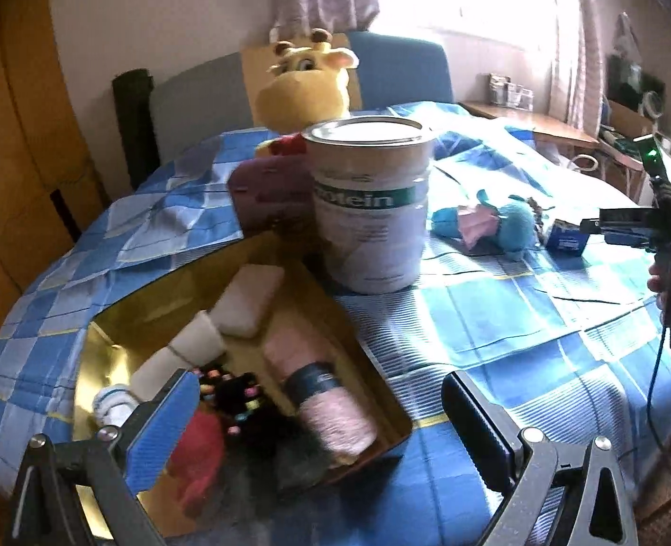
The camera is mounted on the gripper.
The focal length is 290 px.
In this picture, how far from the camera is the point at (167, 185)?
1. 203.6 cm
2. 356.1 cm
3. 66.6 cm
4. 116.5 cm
3
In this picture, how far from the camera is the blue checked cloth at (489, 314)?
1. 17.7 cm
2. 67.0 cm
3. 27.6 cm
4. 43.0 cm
3
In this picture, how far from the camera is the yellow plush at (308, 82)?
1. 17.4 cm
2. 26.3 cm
2
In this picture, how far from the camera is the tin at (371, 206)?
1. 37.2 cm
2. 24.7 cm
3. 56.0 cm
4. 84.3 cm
2
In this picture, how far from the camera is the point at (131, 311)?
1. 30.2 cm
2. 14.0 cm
1
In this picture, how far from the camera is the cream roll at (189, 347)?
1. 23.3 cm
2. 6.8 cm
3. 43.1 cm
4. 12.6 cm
1
